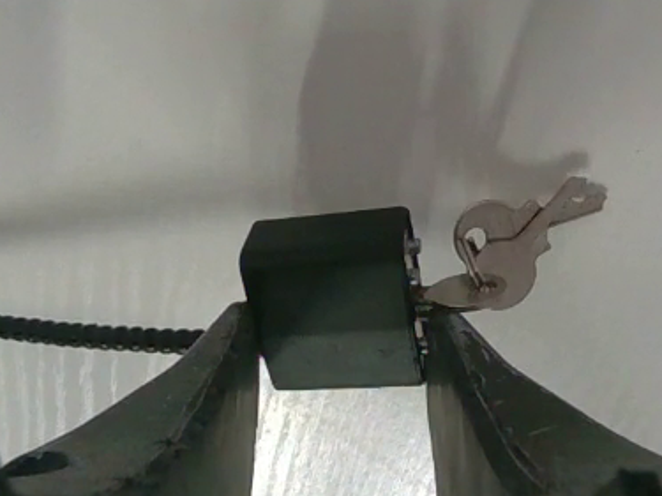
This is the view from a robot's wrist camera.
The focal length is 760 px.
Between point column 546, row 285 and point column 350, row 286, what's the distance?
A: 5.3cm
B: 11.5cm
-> A
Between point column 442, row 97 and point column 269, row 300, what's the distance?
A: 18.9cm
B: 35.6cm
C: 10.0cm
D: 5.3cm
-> D
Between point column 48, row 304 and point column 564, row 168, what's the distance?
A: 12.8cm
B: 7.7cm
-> A
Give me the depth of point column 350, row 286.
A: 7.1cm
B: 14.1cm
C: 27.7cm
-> B
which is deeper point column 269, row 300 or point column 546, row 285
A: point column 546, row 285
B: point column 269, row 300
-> A
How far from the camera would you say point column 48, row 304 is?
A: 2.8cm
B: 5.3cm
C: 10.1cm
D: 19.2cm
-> D
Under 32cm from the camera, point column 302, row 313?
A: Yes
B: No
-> A
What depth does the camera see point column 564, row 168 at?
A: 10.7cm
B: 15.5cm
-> B
